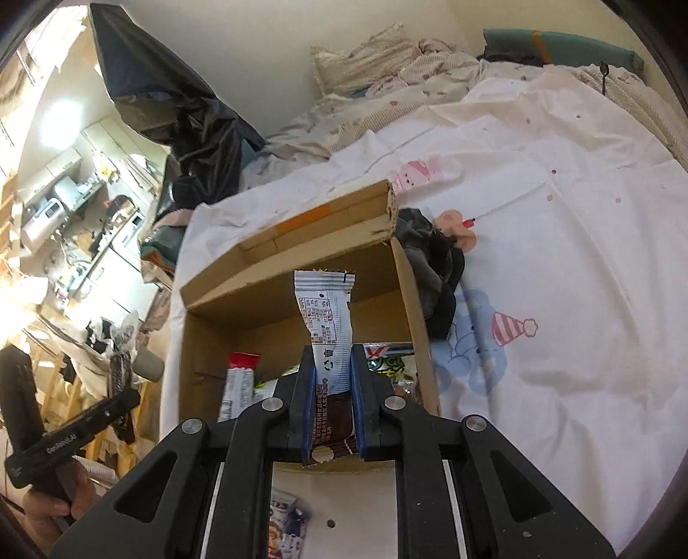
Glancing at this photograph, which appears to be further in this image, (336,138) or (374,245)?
(336,138)

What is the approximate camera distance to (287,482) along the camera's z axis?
24.5 cm

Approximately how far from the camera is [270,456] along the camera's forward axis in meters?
0.061

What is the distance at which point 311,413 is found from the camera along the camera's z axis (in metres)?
0.076

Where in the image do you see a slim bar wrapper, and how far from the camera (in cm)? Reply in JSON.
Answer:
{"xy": [329, 327], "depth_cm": 11.2}

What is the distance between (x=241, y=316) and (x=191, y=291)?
85 millimetres

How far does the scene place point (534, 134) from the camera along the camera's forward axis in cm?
35.1

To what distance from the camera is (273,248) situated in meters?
0.450

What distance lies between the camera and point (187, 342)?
0.303 m

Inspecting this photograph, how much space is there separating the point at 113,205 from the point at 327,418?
3301 millimetres

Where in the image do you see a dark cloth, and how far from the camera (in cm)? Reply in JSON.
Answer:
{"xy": [430, 267], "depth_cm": 30.3}

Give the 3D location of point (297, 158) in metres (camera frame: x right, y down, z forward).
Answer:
(-0.126, -0.447, 0.850)

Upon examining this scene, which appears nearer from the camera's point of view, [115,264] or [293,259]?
[293,259]

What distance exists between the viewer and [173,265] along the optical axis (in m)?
0.575

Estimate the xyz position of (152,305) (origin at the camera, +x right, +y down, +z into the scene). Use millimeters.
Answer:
(-1960, 210, 2379)

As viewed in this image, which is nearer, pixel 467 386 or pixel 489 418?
pixel 489 418

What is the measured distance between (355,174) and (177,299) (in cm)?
51.9

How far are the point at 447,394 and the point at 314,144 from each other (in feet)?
2.817

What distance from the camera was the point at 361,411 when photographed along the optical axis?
0.076 meters
